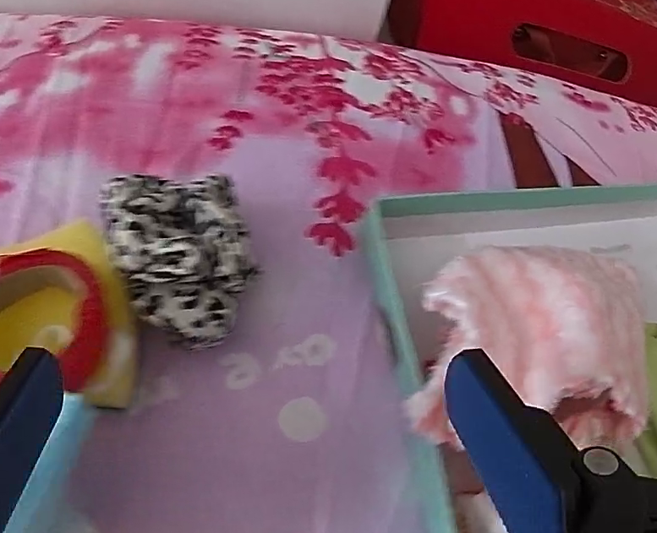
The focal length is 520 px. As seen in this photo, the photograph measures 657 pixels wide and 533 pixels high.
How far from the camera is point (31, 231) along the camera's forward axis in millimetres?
208

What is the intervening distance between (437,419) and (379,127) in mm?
181

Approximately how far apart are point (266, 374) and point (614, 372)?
130 mm

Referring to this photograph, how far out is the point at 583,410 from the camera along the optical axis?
164mm

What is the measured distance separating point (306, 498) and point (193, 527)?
4.3 cm

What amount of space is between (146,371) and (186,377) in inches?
0.63

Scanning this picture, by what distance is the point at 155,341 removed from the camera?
0.653 ft

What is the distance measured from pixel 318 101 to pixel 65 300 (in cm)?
18.8

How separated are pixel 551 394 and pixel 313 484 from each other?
3.60 inches

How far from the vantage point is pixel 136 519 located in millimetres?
161

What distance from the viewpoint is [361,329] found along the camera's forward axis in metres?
0.224

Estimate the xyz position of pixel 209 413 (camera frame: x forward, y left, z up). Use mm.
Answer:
(190, 44, -57)

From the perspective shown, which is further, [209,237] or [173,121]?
[173,121]

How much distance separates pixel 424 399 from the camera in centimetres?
16.0

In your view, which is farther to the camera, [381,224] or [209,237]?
[381,224]

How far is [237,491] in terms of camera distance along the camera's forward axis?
176mm

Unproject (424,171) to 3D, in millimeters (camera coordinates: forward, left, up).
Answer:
(280, -53, 51)

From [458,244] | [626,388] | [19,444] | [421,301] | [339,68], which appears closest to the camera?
[19,444]

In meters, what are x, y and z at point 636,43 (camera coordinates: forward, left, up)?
(0.426, -0.322, 0.211)

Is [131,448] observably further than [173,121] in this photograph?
No

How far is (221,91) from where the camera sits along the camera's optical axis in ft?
0.918

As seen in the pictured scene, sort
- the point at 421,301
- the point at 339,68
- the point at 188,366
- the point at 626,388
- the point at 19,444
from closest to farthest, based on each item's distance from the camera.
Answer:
the point at 19,444
the point at 626,388
the point at 188,366
the point at 421,301
the point at 339,68

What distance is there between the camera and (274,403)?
0.649 feet
